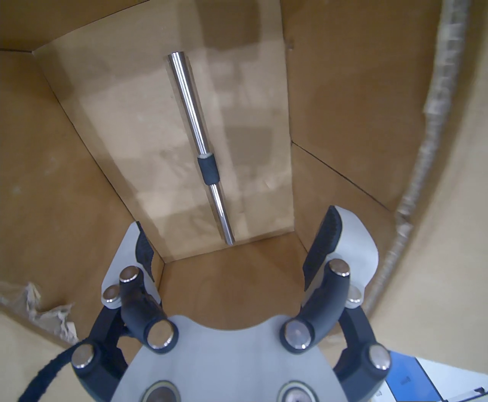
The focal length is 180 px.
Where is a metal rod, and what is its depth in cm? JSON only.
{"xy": [189, 102], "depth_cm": 17.0}
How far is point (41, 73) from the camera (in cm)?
14.8
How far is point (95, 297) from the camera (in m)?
0.163
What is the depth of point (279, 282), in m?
0.243
